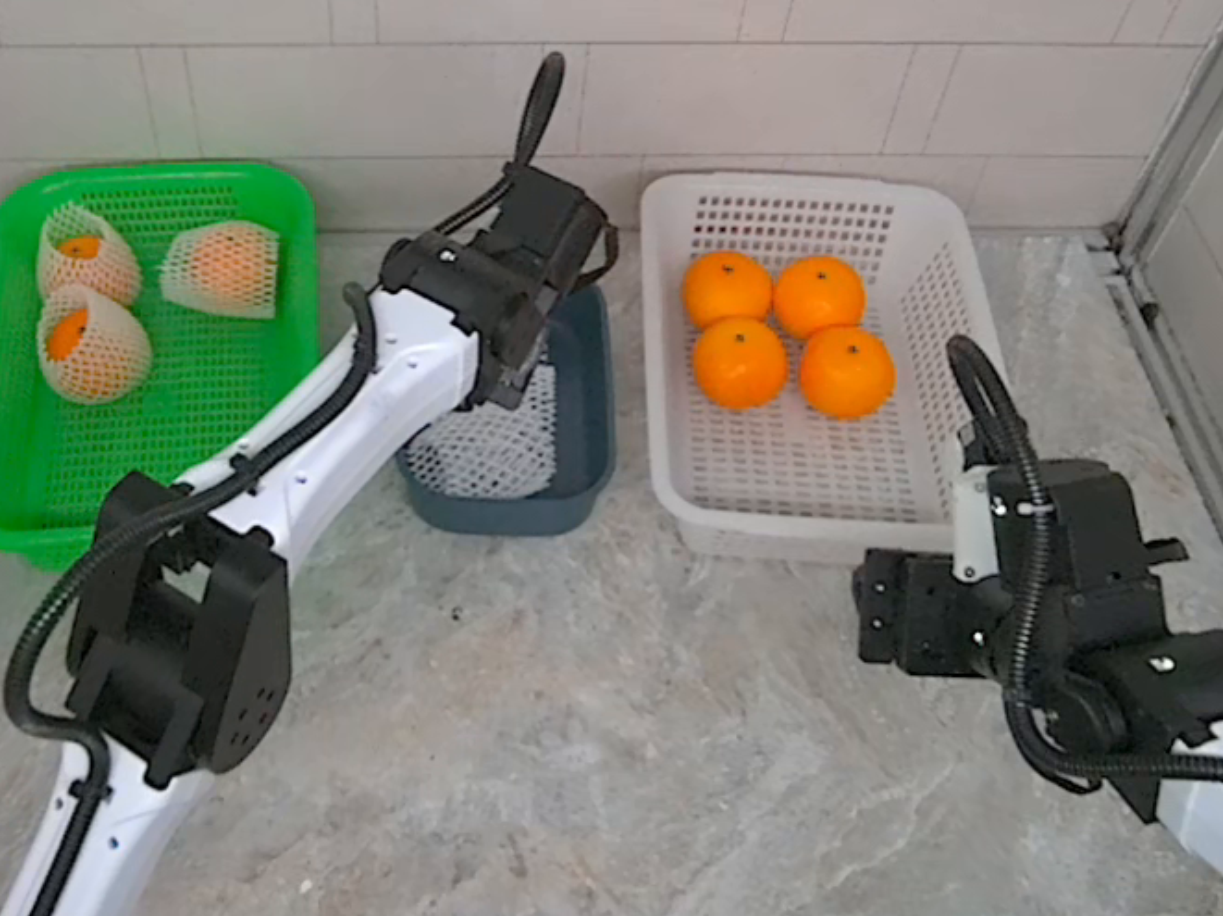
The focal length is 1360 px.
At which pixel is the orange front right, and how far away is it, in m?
(711, 285), 1.132 m
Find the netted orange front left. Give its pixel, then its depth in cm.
(739, 363), 107.8 cm
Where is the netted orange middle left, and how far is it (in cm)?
(93, 346), 104.5 cm
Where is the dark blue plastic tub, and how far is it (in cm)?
(580, 480), 104.1 cm
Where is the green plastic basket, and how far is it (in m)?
(30, 463), 1.057 m
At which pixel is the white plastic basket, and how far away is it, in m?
(789, 483), 1.057 m
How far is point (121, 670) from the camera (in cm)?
62.8
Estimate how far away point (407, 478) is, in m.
1.031
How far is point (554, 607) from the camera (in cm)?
99.4
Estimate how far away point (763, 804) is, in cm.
90.0
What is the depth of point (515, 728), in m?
0.930
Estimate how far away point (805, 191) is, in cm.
114.0
